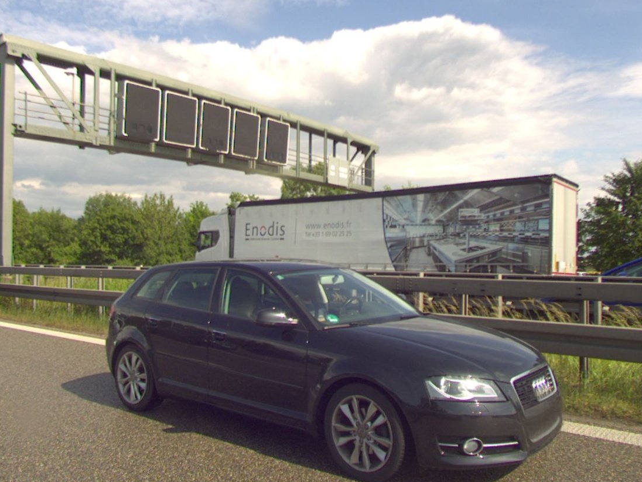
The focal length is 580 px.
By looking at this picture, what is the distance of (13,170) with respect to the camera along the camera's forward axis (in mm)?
17194

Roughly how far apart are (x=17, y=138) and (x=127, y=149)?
11.9 feet

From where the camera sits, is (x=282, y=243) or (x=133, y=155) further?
(x=282, y=243)

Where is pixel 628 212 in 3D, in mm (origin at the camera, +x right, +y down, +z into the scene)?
(8322, -745, 16487)

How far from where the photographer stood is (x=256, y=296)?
4.66 metres

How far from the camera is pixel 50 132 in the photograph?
17.9m

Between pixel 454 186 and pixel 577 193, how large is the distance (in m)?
3.71

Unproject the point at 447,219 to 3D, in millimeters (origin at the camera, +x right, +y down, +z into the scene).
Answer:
(4181, -701, 19735)

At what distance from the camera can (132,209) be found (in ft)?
223

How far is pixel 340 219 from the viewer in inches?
884

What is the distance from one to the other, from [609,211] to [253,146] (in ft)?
44.3

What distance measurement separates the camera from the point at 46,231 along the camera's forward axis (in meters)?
65.5

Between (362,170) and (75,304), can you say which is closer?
(75,304)

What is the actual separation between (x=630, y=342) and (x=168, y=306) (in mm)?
4255

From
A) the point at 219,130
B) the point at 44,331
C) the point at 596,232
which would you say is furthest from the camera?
the point at 219,130

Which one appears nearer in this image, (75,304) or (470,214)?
(75,304)

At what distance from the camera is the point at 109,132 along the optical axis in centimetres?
1959

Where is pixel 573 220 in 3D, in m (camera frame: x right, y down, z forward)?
(7.20, -0.58, 17.31)

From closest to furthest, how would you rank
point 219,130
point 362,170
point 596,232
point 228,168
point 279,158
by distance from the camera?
point 596,232 → point 219,130 → point 228,168 → point 279,158 → point 362,170

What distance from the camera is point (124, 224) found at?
56717mm

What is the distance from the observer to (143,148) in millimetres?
20680

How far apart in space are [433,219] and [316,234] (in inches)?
198

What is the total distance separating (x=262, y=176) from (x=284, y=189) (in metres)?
16.3
